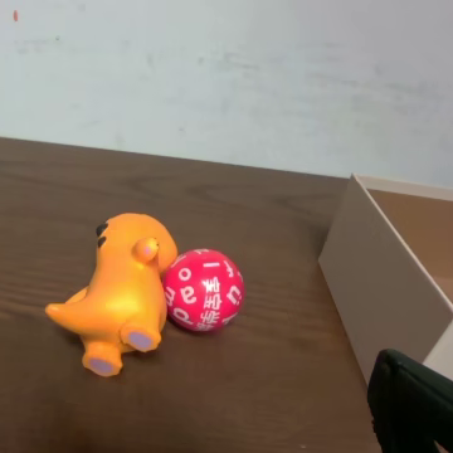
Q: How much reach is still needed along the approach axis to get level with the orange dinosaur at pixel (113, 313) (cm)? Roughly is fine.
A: 13 centimeters.
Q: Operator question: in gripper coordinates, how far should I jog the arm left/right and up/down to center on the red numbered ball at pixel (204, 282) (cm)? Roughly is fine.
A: Move the gripper 2 centimeters to the right and 9 centimeters down.
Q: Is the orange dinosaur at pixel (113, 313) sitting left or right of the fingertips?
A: Left.
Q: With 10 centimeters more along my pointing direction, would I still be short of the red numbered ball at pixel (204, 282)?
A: Yes.
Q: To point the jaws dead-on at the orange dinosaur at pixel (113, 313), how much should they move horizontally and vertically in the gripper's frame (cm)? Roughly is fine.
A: The alignment correction needed for the orange dinosaur at pixel (113, 313) in the gripper's own frame is 3 centimeters to the left and 9 centimeters down.
